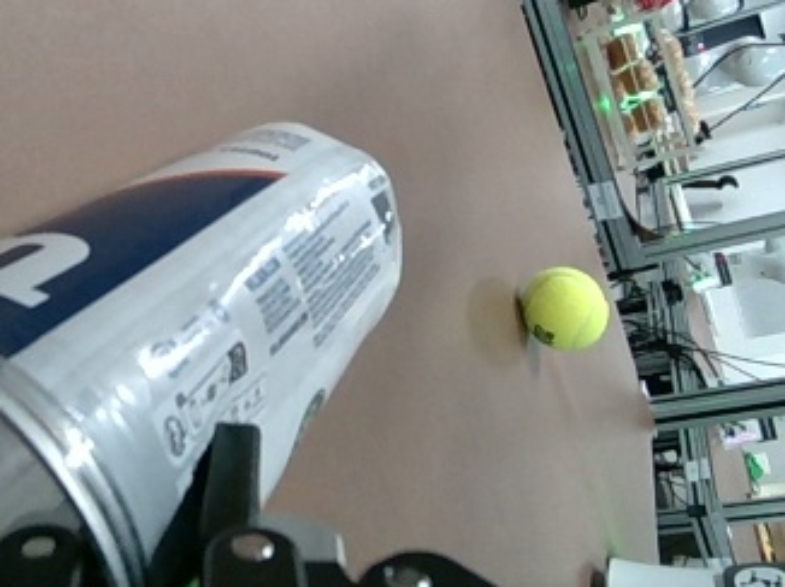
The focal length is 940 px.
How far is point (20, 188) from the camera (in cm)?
24.2
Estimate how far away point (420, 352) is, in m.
0.50
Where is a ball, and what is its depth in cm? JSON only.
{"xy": [564, 304], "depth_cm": 73.2}
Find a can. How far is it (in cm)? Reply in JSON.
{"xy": [49, 378], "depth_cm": 12.7}
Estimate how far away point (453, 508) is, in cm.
48.0
